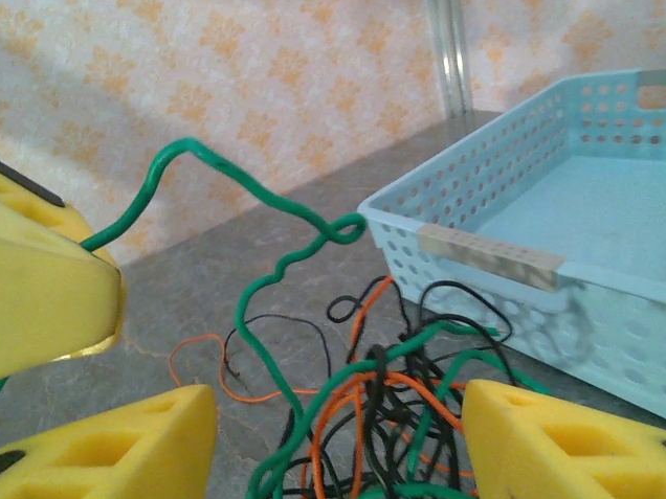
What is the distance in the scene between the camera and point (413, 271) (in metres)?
0.28

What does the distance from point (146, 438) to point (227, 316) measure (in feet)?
1.00

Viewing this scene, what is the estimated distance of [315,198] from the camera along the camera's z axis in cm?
54.0

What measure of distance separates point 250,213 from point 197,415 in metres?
0.49

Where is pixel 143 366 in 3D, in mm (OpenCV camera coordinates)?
(-158, 98, 342)

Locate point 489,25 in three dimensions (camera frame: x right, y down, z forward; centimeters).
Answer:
(22.2, -31.7, 57.0)

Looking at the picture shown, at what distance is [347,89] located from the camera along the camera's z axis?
605mm

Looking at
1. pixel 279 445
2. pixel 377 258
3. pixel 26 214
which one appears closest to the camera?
pixel 26 214

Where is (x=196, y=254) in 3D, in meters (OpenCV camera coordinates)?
(-0.167, 0.006, 0.503)

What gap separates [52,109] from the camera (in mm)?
470

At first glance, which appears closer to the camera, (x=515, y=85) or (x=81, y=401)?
(x=81, y=401)

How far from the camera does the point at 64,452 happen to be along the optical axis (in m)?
0.07

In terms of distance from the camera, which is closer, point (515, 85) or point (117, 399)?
point (117, 399)

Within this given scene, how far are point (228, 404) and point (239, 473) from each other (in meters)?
0.06

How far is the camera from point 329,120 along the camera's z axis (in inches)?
24.11

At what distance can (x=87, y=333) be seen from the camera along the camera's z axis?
0.242ft

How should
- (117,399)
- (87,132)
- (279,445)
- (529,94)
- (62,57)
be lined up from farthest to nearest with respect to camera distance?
(529,94) → (87,132) → (62,57) → (117,399) → (279,445)

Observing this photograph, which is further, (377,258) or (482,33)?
(482,33)

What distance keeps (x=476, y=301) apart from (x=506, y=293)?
0.03m

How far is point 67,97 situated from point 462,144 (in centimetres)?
44.6

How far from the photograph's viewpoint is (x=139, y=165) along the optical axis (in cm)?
53.0

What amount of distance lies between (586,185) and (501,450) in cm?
36.9

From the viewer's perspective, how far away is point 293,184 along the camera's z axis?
0.63m
